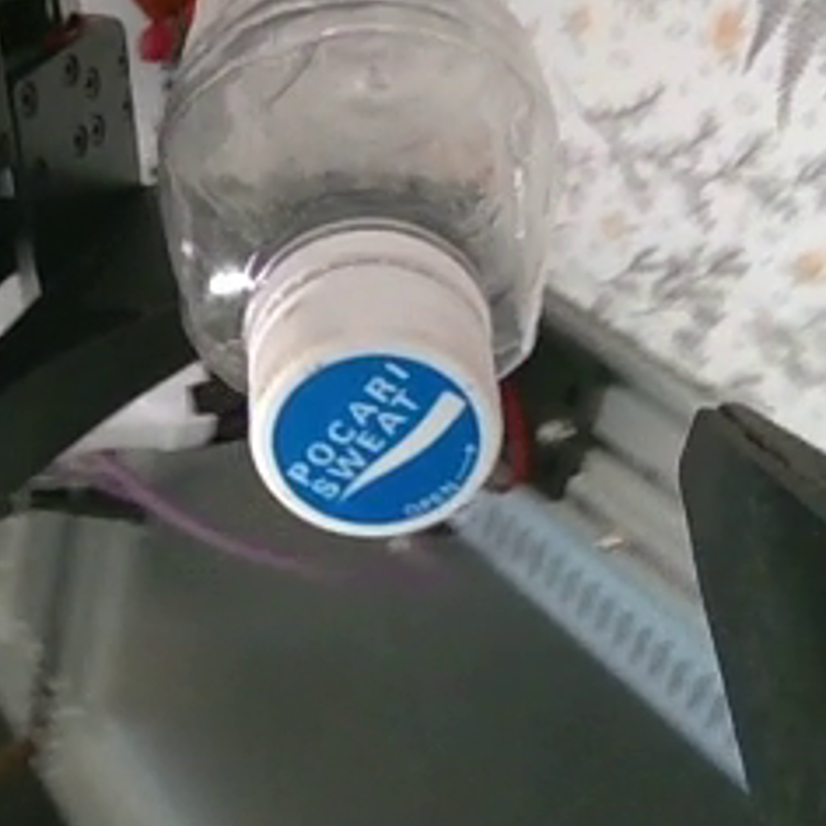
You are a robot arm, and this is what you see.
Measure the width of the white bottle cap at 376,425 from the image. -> 28 millimeters
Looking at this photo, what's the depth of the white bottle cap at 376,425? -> 158 millimeters
